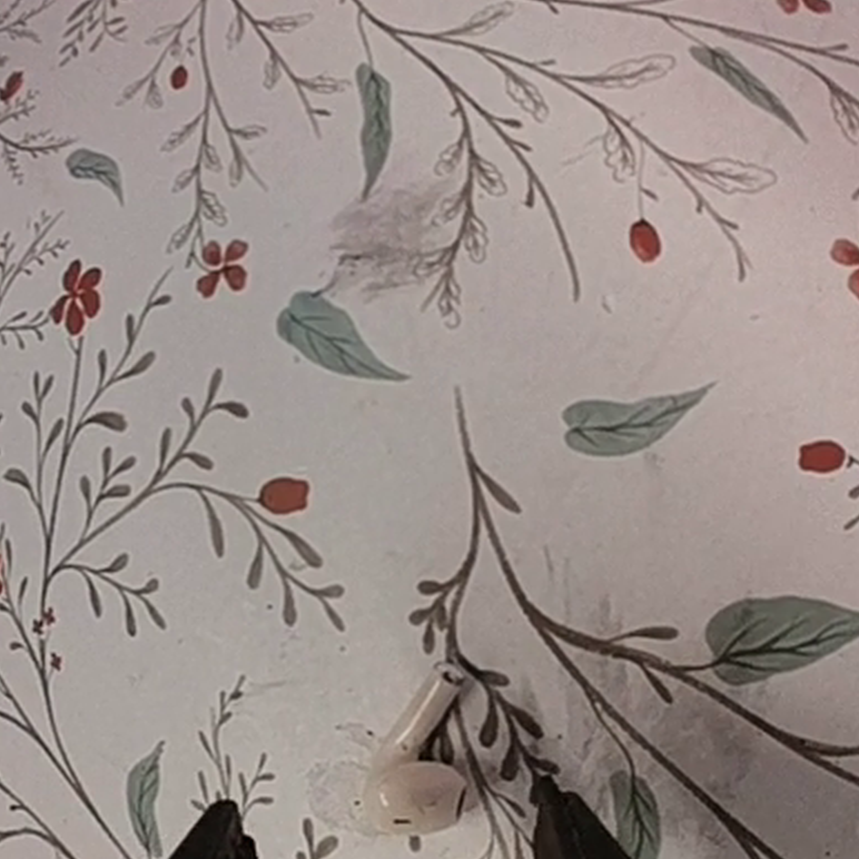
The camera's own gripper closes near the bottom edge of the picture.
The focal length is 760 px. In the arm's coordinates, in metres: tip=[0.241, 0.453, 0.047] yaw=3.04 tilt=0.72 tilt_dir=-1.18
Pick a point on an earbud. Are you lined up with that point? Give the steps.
Earbud: at (412, 797)
Spot straight below the gripper: (469, 772)
Error right in the image ≈ -0.008 m
Error up in the image ≈ -0.003 m
Image right, in the arm's axes = (cos(yaw), sin(yaw)) = (cos(3.04), sin(3.04)) = (-0.995, 0.101)
Image up, in the arm's axes = (-sin(yaw), cos(yaw)) = (-0.101, -0.995)
Move = error right × image right + error up × image up = -0.008 × (-0.995, 0.101) + (-0.003) × (-0.101, -0.995) = (0.008, 0.002) m
Goal = tip + move = (0.241, 0.453) + (0.008, 0.002) = (0.249, 0.455) m
Distance to move = √(0.008² + 0.002²) = 0.008 m
Lined up (within 0.02 m)? 0.008 < 0.02, so yes
